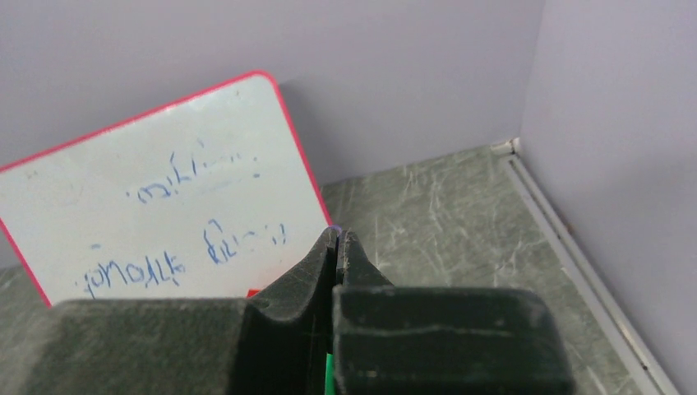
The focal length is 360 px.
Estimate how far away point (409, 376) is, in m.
0.029
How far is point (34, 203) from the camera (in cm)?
47.5
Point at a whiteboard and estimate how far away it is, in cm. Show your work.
Pixel: (165, 209)
Edges: (26, 268), (306, 161)
Size in the image = sqrt((306 - 26)**2 + (268 - 161)**2) = 300 px
True size ~ 41.6 cm
Depth = focal length * true size / size in the image = 360 * 41.6 / 300 = 49.9 cm
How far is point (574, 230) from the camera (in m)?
0.552
